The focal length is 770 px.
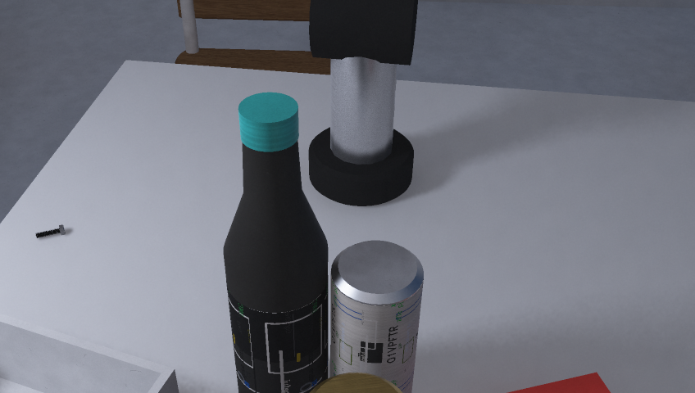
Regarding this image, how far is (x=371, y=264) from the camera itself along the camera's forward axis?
1.431 feet

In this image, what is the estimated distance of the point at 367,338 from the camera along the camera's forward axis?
17.06 inches

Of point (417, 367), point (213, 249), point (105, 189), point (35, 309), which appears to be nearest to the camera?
point (417, 367)

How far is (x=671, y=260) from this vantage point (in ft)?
2.120

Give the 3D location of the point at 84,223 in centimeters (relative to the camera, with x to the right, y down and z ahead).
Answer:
(-23.1, 2.4, 67.3)

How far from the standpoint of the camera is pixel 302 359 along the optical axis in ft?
1.509

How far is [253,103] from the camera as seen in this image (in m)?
0.387

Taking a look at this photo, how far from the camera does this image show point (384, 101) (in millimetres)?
658

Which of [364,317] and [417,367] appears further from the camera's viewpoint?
[417,367]

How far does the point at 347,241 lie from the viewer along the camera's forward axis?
2.165 feet

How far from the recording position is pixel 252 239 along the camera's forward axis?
1.350ft

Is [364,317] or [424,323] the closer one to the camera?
[364,317]

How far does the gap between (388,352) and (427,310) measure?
15.9cm

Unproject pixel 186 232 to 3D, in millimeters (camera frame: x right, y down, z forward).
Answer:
(-140, 31, 666)

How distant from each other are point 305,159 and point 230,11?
36.72 inches

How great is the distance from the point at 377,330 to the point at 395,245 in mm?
52

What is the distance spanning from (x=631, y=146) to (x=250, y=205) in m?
0.514
